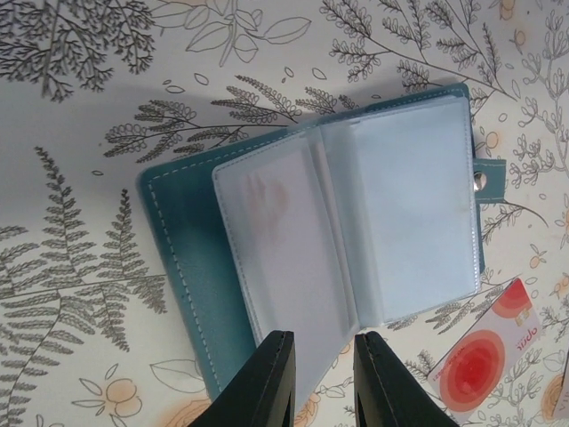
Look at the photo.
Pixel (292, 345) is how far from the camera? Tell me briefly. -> That's 90 millimetres.
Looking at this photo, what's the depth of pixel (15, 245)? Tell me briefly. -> Pixel (15, 245) sits about 134 millimetres away.
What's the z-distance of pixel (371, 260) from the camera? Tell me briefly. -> 168 millimetres from the camera.
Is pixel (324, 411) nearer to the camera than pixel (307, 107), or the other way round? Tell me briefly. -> Going with pixel (307, 107).
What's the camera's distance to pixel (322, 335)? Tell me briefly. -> 154 millimetres or so.
